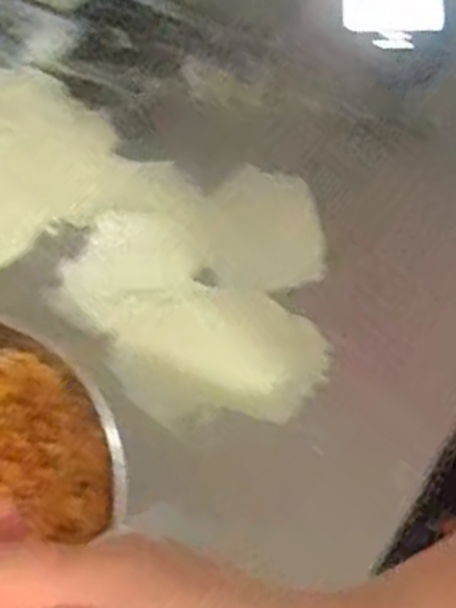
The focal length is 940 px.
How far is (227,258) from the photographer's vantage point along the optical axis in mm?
596

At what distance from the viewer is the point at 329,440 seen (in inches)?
20.58

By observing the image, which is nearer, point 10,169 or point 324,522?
point 324,522

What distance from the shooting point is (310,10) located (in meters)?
0.666

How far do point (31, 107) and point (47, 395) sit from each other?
298mm

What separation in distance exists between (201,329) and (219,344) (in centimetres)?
1.4

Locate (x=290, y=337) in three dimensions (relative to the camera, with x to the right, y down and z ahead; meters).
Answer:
(0.037, 0.019, 0.559)

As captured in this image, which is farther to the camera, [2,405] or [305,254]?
[305,254]

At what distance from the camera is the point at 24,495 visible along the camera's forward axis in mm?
423

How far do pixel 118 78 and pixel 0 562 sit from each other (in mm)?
503

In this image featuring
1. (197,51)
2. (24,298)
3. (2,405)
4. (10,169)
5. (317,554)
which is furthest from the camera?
(197,51)

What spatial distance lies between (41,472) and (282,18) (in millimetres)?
406

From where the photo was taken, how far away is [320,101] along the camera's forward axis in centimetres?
66.8

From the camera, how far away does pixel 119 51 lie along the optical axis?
2.452 feet

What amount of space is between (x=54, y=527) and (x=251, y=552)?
12.4cm

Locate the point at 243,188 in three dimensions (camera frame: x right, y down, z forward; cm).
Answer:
(1.0, -7.7, 62.8)

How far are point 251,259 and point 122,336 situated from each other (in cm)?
9.3

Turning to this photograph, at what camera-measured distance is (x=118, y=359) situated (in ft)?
1.845

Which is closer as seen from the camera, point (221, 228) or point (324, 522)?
point (324, 522)

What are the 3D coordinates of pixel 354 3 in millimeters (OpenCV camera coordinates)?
(88, -212, 643)

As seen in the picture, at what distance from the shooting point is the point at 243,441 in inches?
20.94

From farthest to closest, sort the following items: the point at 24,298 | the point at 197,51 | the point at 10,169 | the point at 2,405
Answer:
the point at 197,51
the point at 10,169
the point at 24,298
the point at 2,405

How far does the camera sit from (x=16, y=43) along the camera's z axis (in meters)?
0.750
